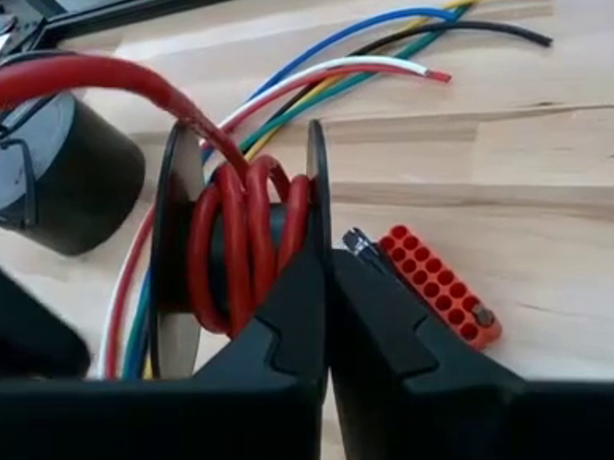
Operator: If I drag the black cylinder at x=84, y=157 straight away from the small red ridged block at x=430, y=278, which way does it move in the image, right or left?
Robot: left
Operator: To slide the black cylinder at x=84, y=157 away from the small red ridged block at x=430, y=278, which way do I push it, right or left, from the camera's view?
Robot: left
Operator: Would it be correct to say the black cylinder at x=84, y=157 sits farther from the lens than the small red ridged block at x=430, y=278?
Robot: yes
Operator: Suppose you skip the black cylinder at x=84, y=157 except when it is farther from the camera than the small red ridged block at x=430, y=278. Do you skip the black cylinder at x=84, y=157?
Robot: no
